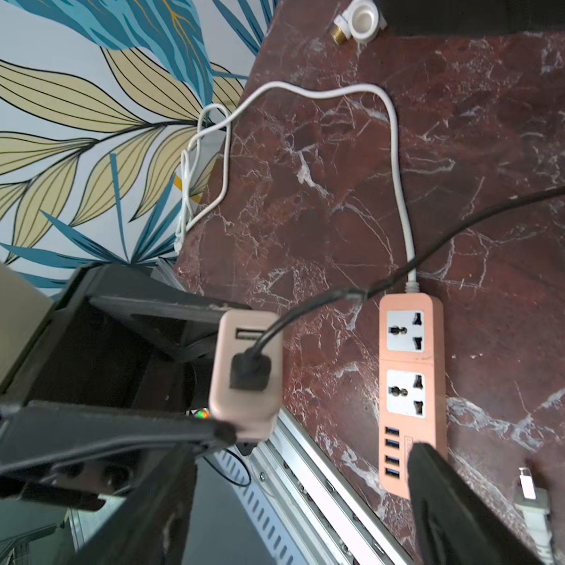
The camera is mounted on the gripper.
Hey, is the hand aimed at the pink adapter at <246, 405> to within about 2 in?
Yes.

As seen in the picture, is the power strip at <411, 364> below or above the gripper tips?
Above.

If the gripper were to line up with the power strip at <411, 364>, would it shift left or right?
Right.

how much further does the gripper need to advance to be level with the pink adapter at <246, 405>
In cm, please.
~1.8 cm.

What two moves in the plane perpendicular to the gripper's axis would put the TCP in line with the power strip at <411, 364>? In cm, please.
9.5 cm to the right; 9.8 cm down.

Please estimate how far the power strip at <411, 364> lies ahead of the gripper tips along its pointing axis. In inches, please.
~6.0 in.

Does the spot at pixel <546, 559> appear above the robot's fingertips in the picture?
No.

